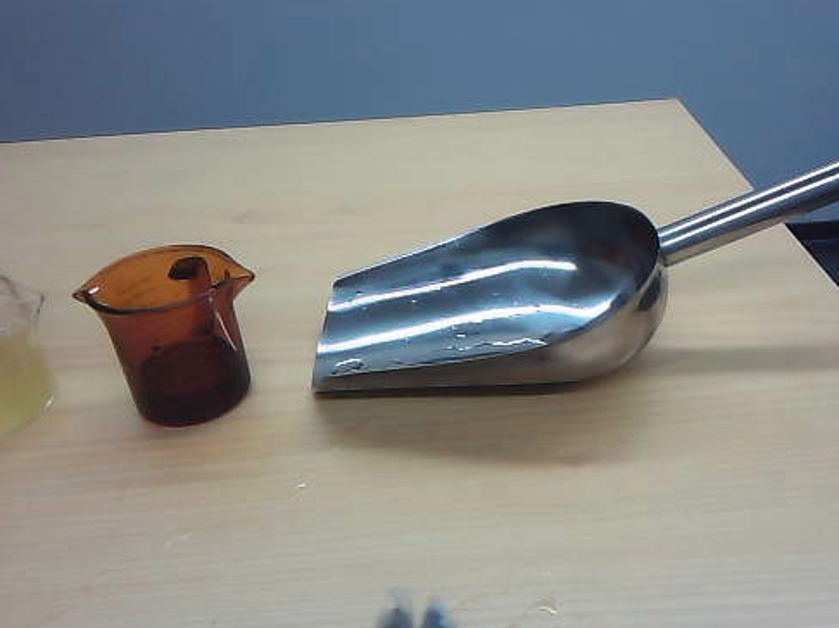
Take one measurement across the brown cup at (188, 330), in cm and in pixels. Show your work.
Physical size: about 7.8 cm
Opposite edges: (143, 251), (232, 406)
Size in pixels = sqrt((232 - 143)^2 + (406 - 251)^2) = 179 px
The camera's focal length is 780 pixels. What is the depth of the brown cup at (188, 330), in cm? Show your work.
Depth = focal length * physical size / size in pixels = 780 * 7.8 / 179 = 34.0 cm
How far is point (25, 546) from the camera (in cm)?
28.7
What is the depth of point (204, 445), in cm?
33.0
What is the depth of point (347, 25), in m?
1.606
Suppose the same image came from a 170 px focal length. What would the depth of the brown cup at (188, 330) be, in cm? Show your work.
Depth = focal length * physical size / size in pixels = 170 * 7.8 / 179 = 7.4 cm
